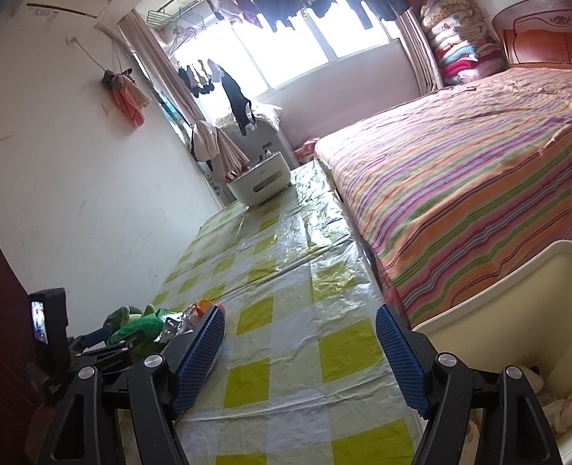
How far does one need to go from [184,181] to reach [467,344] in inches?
60.85

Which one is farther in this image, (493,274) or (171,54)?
(171,54)

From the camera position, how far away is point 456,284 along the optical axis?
0.28 metres

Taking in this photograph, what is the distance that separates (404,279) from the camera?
0.925ft

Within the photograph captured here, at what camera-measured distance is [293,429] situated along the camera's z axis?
0.509 feet

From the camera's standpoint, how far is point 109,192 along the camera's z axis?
827 millimetres

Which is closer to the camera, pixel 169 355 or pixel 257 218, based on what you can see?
pixel 169 355

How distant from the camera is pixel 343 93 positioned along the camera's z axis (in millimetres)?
2356

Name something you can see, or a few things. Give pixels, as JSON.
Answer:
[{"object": "white bin", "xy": [545, 289]}]

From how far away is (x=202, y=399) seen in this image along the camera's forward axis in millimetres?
226

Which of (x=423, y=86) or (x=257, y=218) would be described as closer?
(x=257, y=218)

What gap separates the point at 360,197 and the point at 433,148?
0.655 feet

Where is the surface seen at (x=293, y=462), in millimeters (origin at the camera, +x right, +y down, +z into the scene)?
(2, 167, 128)

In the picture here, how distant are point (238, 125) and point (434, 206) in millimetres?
1915

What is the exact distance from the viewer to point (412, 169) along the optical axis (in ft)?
1.41

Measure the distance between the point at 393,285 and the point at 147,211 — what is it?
1.06 meters

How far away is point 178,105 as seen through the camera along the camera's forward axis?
1574 millimetres

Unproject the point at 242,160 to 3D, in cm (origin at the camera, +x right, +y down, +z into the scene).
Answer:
(-33.5, -54.8, 186.8)
